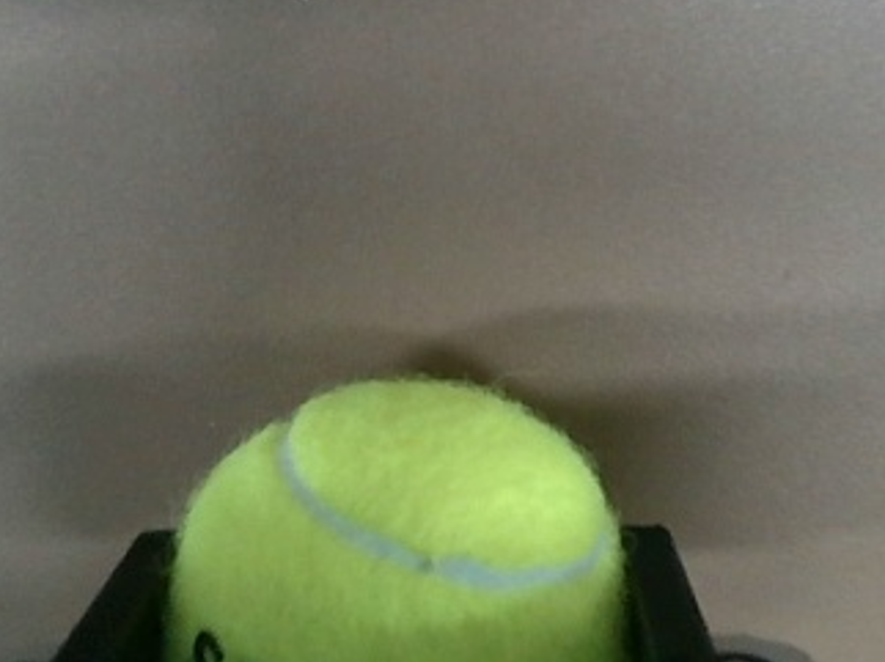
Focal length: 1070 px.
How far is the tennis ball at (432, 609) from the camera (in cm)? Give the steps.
Real size ≈ 5.5 cm
Opposite edges: (171, 609), (622, 609)
Size in the image = 622 − 171 = 451 px
Distance = focal length × real size ÷ size in the image = 1070 × 5.5 ÷ 451 = 13.0 cm
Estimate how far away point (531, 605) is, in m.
0.122
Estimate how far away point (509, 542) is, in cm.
12.6
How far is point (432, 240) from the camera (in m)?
0.164
